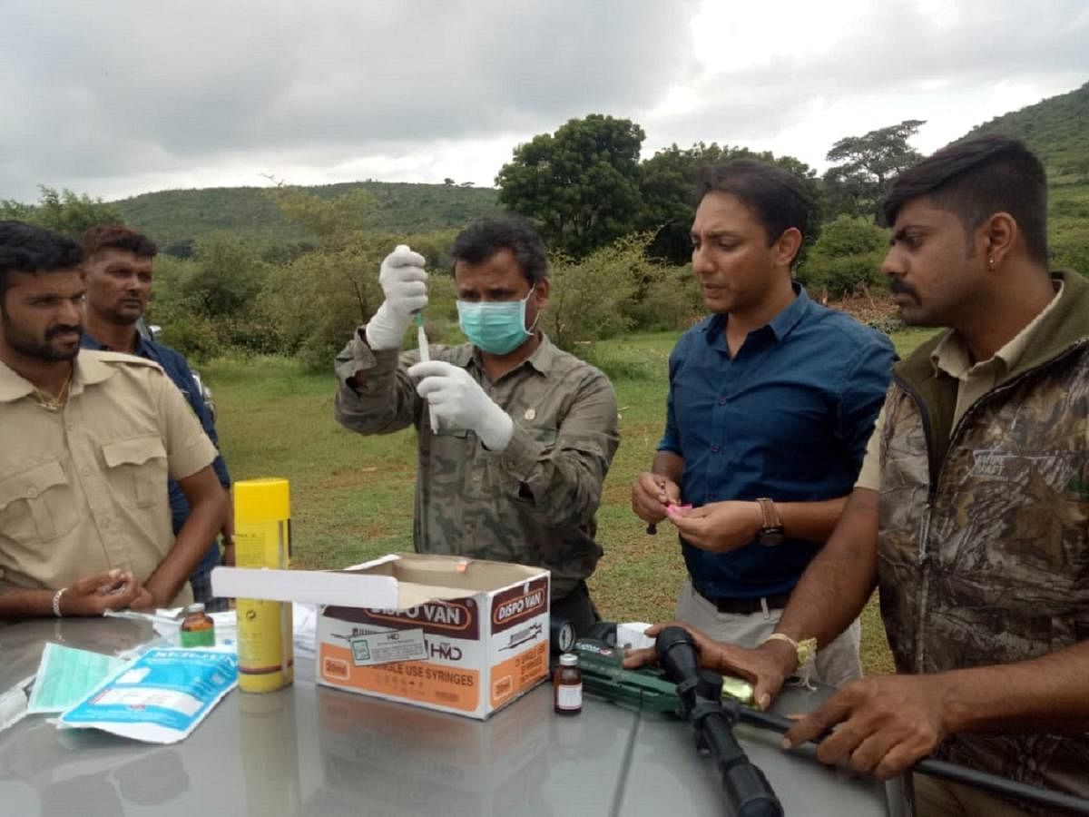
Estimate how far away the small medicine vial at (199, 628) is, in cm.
178.8
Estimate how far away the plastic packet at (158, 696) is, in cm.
149.8
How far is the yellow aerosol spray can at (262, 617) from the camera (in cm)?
152.2
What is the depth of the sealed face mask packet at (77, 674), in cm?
164.0
